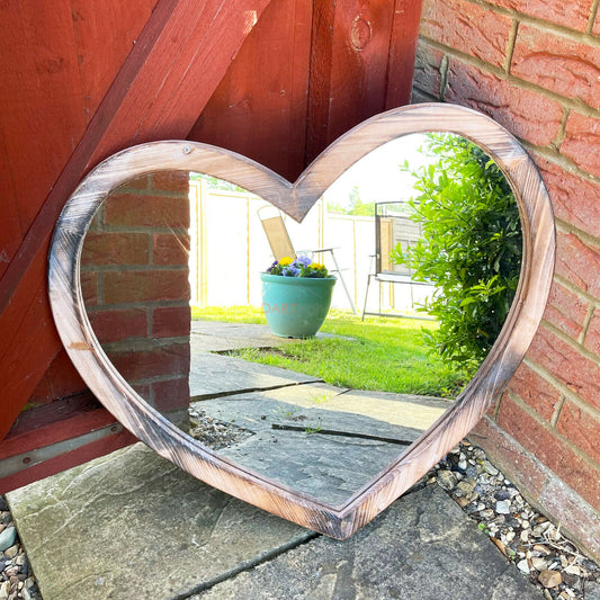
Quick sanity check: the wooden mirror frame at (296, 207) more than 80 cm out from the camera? Yep
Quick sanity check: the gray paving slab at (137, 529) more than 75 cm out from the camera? Yep
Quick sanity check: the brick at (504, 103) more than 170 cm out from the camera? Nope
